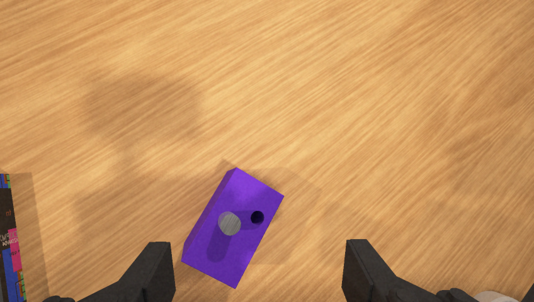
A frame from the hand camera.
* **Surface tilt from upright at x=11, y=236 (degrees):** 0°
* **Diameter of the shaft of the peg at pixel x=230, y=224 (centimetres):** 1.3 cm
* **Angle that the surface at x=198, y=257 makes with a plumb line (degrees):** 90°
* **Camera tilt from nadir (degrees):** 17°
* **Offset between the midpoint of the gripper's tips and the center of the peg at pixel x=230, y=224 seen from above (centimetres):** 0.7 cm
